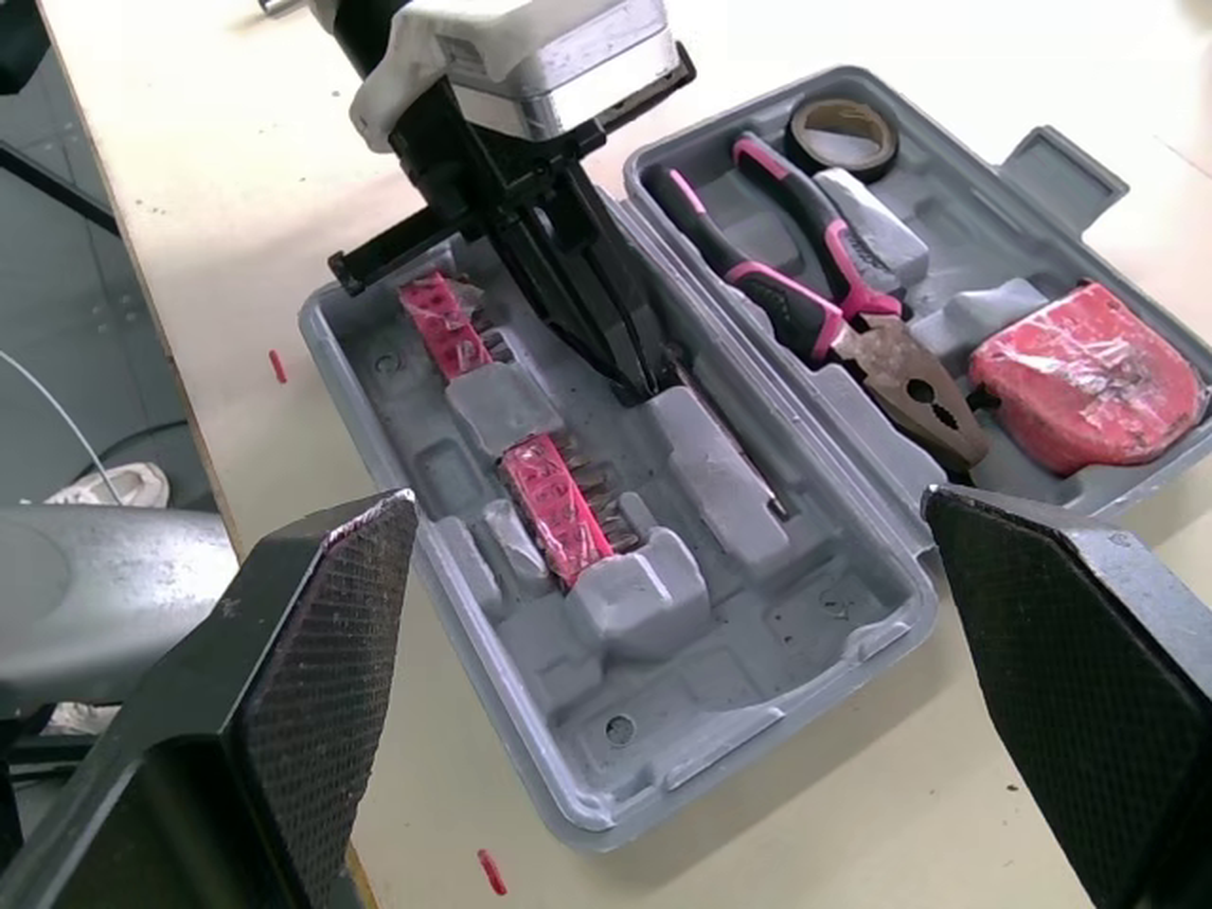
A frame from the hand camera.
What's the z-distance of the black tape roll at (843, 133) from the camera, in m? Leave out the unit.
0.296
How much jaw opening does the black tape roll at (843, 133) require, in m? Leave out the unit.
0.044
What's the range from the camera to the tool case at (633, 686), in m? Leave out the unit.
0.203
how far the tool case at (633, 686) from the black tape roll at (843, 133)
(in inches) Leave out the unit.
9.1
